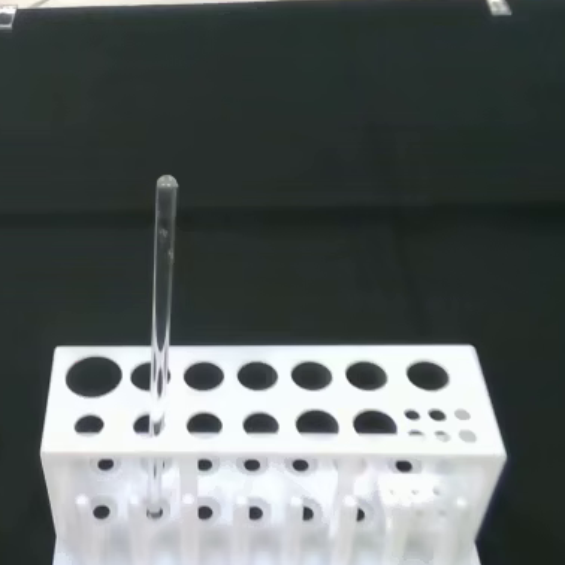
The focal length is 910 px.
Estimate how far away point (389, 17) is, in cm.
91.5
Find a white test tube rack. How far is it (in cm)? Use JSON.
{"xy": [266, 455], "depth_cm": 45.2}
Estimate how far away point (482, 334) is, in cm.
61.5
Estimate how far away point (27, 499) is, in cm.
53.8
